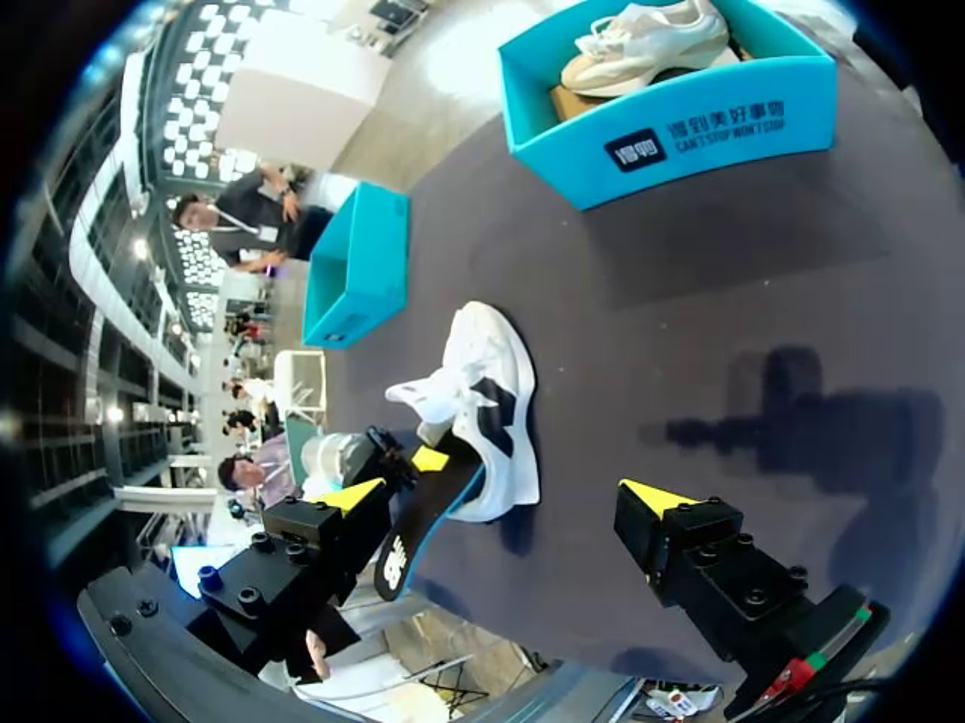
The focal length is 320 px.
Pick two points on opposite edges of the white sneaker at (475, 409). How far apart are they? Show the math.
Actual size ≈ 22.2 cm
Edges: (445, 353), (526, 504)
Size in pixels = √((526 − 445)² + (504 − 353)²) = 171 px
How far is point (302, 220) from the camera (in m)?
1.360
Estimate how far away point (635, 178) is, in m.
0.290
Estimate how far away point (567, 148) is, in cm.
25.1
